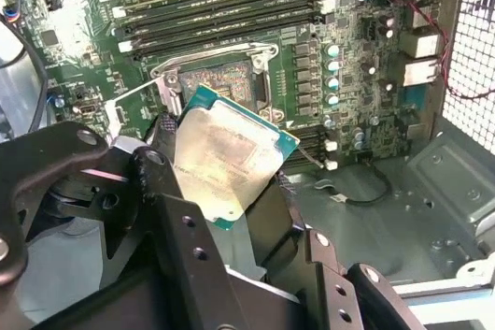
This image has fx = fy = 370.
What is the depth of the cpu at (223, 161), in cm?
14.8
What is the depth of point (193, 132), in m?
0.137
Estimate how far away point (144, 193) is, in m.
0.095
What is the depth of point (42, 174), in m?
0.082
